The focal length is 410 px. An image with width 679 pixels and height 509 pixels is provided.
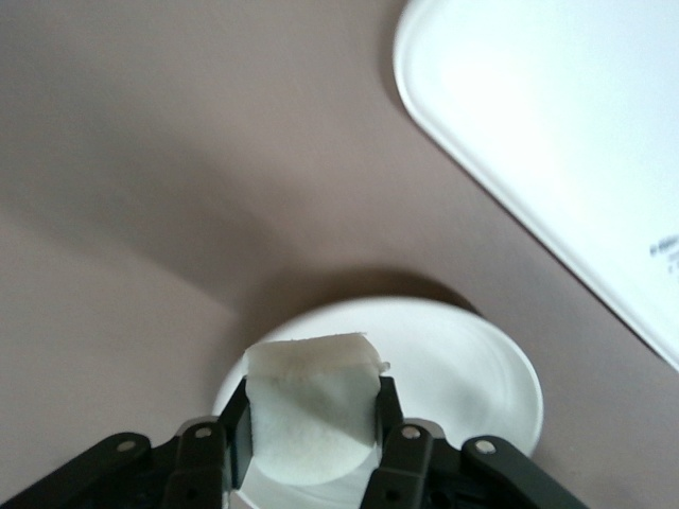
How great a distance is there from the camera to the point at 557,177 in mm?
207

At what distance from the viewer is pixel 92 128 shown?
18.9cm

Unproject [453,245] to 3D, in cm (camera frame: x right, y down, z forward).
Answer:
(6.1, -0.7, 22.5)

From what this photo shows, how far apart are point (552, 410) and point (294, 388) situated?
0.736 ft

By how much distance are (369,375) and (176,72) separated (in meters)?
0.15

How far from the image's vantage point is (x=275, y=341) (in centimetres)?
15.5

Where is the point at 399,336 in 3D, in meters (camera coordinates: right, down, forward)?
(0.033, 0.046, 0.242)

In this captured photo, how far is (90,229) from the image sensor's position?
0.21m

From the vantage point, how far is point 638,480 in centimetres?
31.5

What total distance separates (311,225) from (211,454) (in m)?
0.13

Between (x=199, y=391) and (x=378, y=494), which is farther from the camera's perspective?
(x=199, y=391)

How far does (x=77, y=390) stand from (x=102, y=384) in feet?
0.05

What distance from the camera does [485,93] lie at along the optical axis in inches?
7.38

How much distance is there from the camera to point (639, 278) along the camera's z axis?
236mm

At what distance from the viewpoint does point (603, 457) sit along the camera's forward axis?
302mm

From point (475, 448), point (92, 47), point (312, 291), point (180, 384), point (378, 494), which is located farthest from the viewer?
point (180, 384)

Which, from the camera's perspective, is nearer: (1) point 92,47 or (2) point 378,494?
(2) point 378,494

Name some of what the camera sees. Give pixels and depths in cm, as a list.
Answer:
- bun [314, 408]: 13.7 cm
